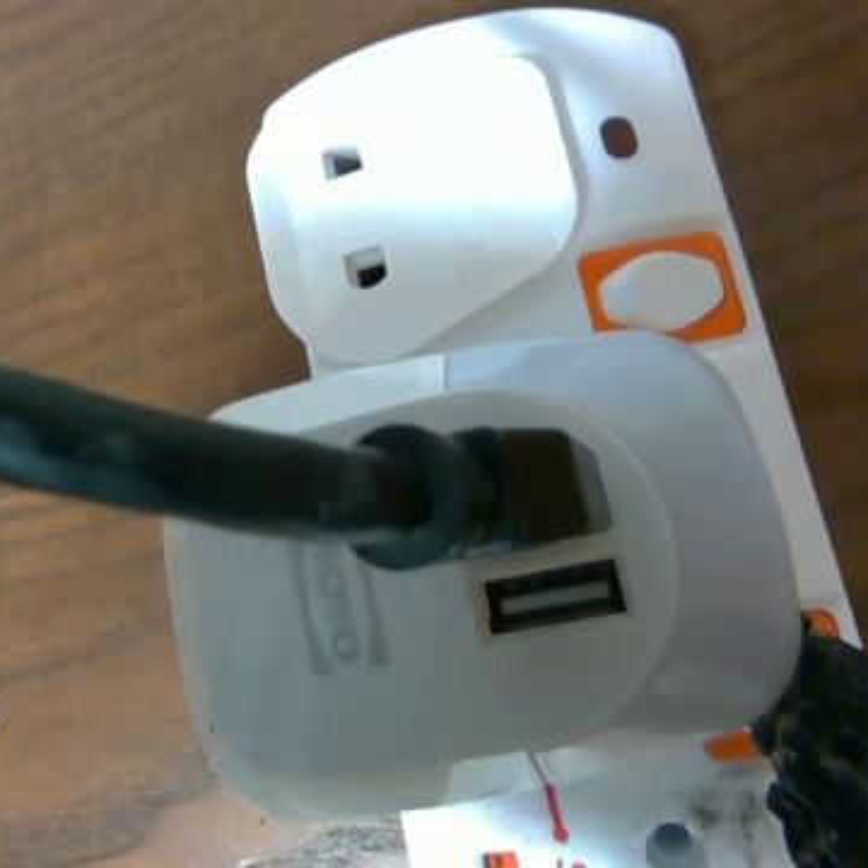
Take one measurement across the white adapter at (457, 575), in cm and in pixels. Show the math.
Real span ≈ 6.4 cm
Edge pixels: (177, 628), (779, 516)
Span in pixels = √((779 - 177)² + (628 - 516)²) = 612 px
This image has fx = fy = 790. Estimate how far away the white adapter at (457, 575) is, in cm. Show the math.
Depth = focal length × real span / span in pixels = 790 × 6.4 / 612 = 8.3 cm
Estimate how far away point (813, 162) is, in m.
0.13
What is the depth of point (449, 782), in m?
0.08
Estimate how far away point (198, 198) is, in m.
0.16
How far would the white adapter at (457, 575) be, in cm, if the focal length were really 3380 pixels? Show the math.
Depth = focal length × real span / span in pixels = 3380 × 6.4 / 612 = 35.3 cm
